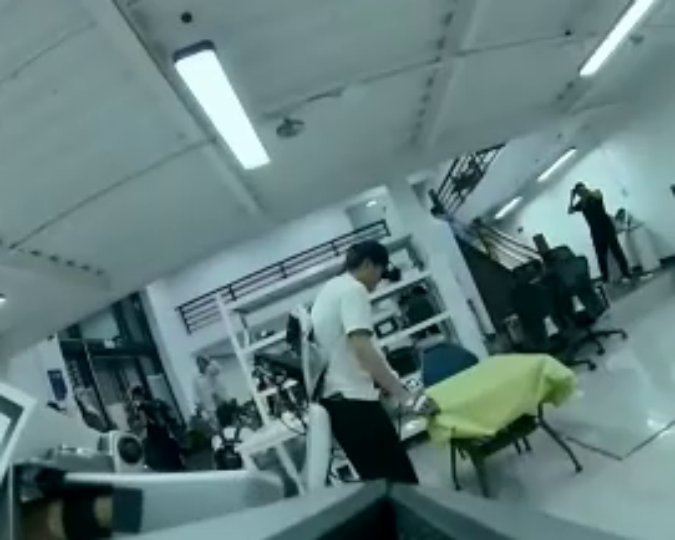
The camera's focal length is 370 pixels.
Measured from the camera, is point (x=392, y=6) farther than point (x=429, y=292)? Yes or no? no
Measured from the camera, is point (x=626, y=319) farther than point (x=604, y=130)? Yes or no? no
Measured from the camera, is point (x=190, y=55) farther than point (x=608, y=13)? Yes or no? no
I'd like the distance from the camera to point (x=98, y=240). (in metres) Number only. 3.27
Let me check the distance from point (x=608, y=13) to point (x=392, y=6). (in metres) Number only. 2.33
